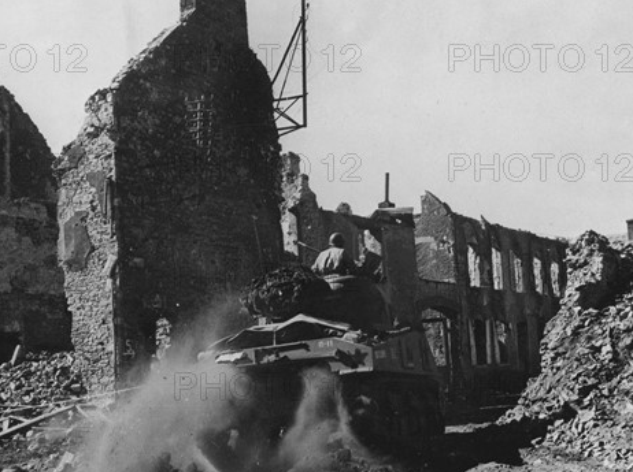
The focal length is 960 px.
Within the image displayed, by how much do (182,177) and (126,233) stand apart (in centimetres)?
195

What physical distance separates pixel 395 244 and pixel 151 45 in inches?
441

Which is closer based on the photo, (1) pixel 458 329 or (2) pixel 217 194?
(2) pixel 217 194

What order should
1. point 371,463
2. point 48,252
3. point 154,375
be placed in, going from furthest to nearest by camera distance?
point 48,252 → point 154,375 → point 371,463

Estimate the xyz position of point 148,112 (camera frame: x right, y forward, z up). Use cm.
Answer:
(-320, 1818, 235)

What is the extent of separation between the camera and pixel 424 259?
32.2 metres

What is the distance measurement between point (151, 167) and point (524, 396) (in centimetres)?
803

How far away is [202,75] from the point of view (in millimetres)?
19613

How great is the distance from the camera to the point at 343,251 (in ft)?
44.3

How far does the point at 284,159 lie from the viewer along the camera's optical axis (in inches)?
1316

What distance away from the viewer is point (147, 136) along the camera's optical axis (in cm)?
1815

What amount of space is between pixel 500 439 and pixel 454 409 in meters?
8.49

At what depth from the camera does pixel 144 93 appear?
59.4 ft

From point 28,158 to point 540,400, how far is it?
1968 cm

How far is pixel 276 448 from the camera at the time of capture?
1203 cm

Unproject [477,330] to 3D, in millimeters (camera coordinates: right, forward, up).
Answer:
(5498, 32698, -3229)

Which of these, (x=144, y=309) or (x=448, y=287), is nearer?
(x=144, y=309)

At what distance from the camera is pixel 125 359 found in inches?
670

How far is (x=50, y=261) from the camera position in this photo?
23.6m

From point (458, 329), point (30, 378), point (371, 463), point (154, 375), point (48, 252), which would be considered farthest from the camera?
point (458, 329)

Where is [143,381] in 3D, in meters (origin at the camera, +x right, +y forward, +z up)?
(-3.08, 16.97, -2.58)

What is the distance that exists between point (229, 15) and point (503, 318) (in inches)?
667

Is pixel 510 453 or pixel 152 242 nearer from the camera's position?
pixel 510 453
